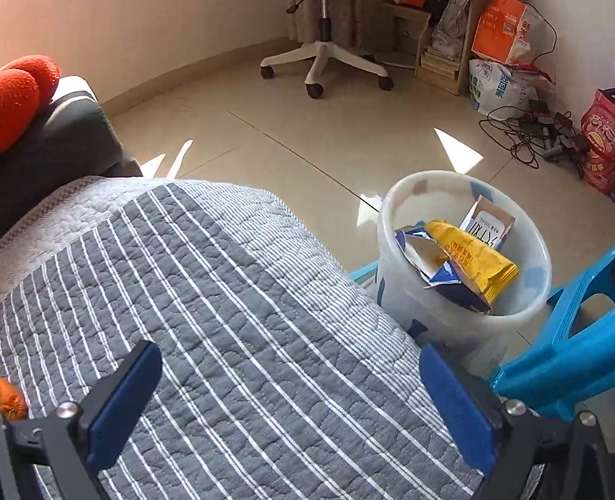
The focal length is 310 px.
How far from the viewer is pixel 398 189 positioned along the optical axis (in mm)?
290

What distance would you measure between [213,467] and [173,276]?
0.590 feet

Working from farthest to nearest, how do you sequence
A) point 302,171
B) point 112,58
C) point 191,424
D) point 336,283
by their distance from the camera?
1. point 112,58
2. point 302,171
3. point 336,283
4. point 191,424

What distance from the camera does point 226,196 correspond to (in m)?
0.342

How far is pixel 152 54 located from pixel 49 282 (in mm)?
1353

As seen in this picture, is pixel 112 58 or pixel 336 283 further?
pixel 112 58

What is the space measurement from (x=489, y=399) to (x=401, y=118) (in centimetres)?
107.7

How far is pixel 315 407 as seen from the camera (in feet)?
0.684

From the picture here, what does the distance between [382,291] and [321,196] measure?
471 millimetres

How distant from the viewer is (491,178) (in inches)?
31.07

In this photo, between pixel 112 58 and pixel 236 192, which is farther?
pixel 112 58

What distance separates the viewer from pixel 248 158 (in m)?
0.843

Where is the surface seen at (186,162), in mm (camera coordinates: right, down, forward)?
(-360, -265, 849)

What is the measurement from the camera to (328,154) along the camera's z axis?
844 millimetres

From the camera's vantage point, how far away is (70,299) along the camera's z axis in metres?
0.258

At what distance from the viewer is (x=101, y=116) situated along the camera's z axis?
376 mm

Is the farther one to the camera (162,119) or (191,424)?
(162,119)

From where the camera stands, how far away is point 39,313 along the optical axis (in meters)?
0.243

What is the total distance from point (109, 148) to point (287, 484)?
1.692 ft

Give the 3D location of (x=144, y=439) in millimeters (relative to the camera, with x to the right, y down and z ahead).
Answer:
(-128, 151, 185)

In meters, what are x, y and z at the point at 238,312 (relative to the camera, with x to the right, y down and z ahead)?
(-0.059, 0.053, 0.255)

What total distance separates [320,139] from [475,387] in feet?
2.949

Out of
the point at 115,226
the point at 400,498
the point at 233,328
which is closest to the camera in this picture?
the point at 400,498
